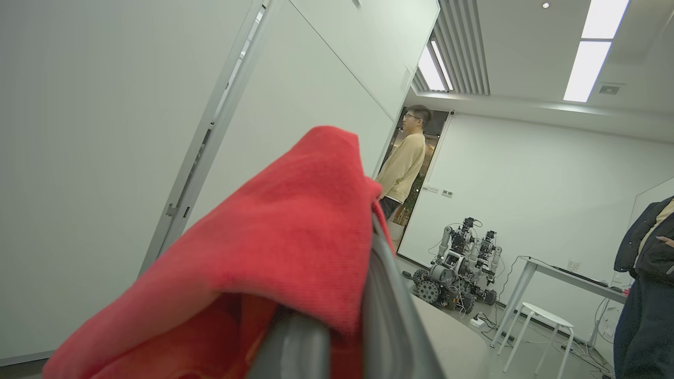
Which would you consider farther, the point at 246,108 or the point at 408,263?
the point at 408,263

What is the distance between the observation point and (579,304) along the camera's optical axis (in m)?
3.22

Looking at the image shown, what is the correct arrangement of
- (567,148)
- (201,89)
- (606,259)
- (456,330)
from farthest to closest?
(567,148), (606,259), (456,330), (201,89)

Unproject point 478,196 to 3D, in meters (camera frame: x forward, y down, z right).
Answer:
(4.313, 0.271, 2.345)

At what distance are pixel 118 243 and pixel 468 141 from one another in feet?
16.44

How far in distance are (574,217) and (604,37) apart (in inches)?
94.54

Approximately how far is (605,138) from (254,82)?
511.5 centimetres

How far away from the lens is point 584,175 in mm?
3693

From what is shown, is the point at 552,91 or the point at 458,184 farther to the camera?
the point at 458,184

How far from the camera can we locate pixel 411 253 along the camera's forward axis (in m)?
4.56

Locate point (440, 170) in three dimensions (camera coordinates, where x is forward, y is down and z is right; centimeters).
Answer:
(473.9, -17.1, 187.1)

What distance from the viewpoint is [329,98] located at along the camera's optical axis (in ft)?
3.75

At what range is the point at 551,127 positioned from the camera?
13.364ft

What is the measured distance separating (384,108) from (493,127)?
12.607 feet

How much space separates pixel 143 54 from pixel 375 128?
1160 mm

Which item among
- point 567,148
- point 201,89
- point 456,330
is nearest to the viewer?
point 201,89

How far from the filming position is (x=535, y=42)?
9.724ft

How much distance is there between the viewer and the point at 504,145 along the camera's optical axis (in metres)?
4.32

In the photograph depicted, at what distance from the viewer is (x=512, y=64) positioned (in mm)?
3432

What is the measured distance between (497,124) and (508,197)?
131.4 centimetres

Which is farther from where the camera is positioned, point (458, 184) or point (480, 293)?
point (458, 184)

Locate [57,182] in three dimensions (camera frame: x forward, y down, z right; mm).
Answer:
(527, 7, -614)

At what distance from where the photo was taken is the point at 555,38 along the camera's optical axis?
278.8 cm
